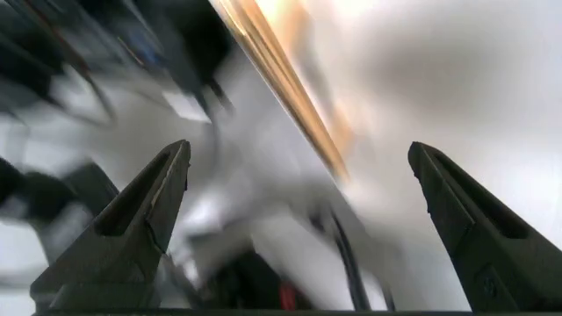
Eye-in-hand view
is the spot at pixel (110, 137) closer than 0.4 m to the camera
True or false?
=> false
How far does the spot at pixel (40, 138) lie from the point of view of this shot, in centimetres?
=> approximately 55 cm
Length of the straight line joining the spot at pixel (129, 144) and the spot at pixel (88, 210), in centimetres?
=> approximately 24 cm
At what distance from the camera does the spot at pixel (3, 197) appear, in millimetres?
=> approximately 390 mm
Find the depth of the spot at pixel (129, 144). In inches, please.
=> approximately 26 in
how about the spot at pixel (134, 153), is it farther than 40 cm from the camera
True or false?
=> true
